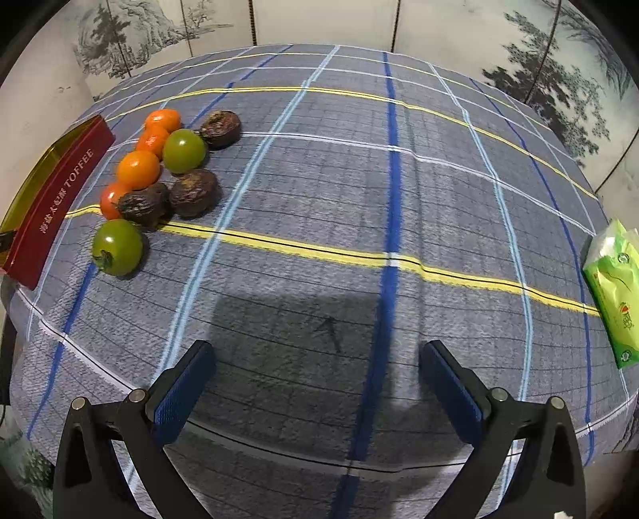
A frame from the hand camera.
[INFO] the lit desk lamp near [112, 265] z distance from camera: Not in view.
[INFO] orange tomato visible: Yep.
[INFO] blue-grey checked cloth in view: Yep.
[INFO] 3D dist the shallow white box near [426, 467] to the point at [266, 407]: No shallow white box in this image.
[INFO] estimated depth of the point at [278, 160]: 17 centimetres.
